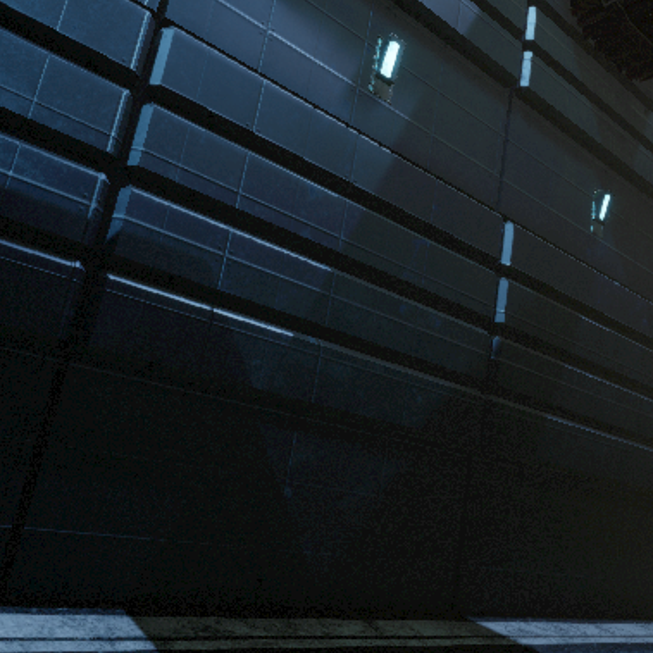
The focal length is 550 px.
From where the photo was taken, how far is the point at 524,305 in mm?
9264

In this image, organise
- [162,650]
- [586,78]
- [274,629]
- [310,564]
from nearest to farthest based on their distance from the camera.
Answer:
1. [162,650]
2. [274,629]
3. [310,564]
4. [586,78]

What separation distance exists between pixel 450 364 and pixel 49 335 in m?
5.41

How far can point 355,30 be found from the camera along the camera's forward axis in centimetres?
758

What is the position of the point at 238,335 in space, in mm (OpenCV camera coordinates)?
(-981, 85, 5925)

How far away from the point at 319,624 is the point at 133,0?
7.12 m

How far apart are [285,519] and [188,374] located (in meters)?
2.15

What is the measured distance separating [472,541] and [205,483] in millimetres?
4499

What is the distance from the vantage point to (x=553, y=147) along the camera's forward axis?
34.5ft

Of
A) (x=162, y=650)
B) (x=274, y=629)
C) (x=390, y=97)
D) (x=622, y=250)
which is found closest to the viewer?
(x=162, y=650)

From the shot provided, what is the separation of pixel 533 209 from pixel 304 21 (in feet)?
17.0

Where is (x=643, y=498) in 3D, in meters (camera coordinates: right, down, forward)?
(5.89, 3.23, 11.65)

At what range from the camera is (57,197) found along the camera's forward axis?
15.6 feet

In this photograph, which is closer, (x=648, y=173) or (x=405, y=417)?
(x=405, y=417)

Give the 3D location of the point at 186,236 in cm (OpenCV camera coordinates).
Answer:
(-148, -94, 558)

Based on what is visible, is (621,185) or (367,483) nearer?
(367,483)

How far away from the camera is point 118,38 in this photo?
17.0ft

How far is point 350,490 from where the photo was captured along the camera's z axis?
7.09m

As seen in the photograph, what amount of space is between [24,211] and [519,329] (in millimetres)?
7326

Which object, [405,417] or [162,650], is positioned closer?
[162,650]

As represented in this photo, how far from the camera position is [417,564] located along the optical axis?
7760 millimetres

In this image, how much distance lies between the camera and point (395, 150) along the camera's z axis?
793cm

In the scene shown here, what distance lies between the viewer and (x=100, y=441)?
5.13 m
